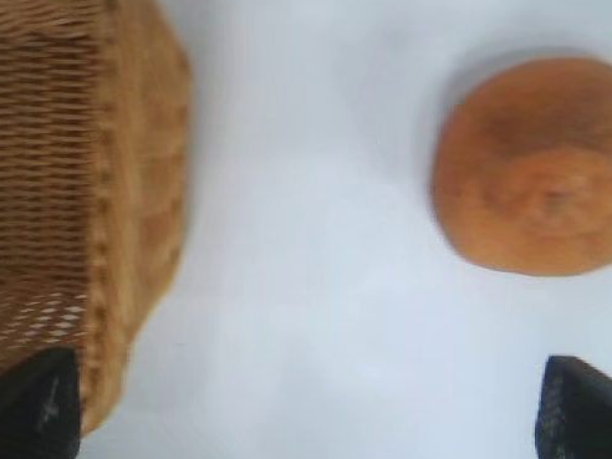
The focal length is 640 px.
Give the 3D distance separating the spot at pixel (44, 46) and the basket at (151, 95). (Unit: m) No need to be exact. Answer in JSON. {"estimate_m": 0.13}
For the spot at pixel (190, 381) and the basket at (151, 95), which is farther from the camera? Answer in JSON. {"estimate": "spot at pixel (190, 381)"}
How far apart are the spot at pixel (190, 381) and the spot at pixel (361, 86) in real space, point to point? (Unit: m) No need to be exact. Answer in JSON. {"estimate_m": 0.17}
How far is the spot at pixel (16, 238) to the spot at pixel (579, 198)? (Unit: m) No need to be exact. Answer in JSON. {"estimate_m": 0.27}
